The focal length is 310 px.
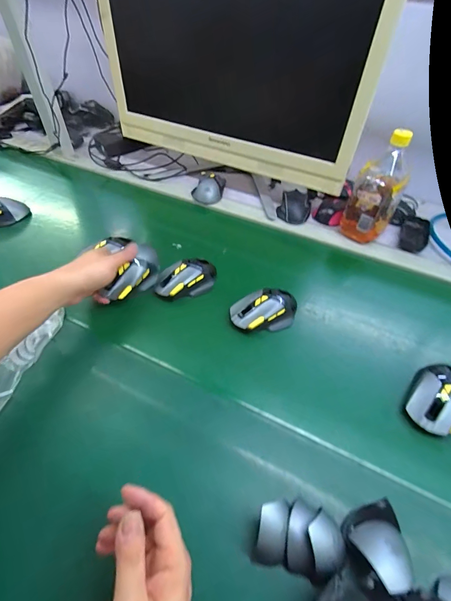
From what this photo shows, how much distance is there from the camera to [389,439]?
16.74 inches

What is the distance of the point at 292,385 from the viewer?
453 mm

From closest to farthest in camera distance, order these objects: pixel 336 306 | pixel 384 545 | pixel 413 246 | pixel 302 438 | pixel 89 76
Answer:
pixel 384 545, pixel 302 438, pixel 336 306, pixel 413 246, pixel 89 76

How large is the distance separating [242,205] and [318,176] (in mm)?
179

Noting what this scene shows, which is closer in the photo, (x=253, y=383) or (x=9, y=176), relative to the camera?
(x=253, y=383)

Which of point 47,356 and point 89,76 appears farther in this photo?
point 89,76

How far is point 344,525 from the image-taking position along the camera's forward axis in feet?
1.08

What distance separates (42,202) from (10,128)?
13.98 inches

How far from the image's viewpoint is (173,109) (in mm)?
947

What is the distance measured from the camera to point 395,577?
0.911 feet

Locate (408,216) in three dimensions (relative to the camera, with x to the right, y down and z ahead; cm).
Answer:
(40.9, -18.9, 69.6)

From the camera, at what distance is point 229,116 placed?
3.254ft

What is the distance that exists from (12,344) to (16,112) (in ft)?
3.06

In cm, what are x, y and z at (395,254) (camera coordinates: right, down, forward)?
(34.9, -9.4, 64.1)

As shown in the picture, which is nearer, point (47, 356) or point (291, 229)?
point (47, 356)

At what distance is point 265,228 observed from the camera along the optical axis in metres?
0.69

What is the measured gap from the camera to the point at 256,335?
50.1 cm

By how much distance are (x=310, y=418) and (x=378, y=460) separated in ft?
0.32

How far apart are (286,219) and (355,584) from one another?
0.60 metres

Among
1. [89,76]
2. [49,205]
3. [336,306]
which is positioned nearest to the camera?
[336,306]

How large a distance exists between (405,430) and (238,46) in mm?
899

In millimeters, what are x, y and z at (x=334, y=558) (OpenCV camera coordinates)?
(104, 245, 296)

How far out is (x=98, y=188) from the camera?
30.29 inches
